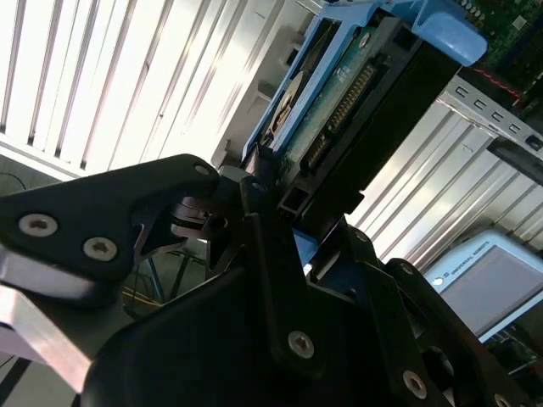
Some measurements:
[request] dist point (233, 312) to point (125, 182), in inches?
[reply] 1.7 inches
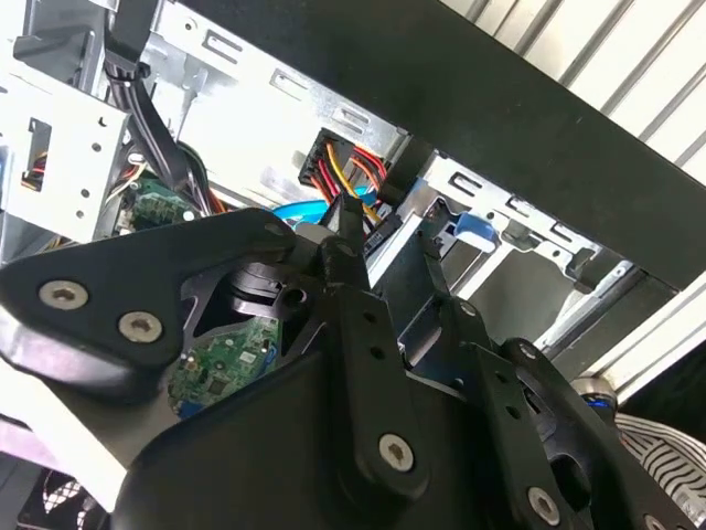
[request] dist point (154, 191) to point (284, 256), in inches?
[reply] 10.0 inches
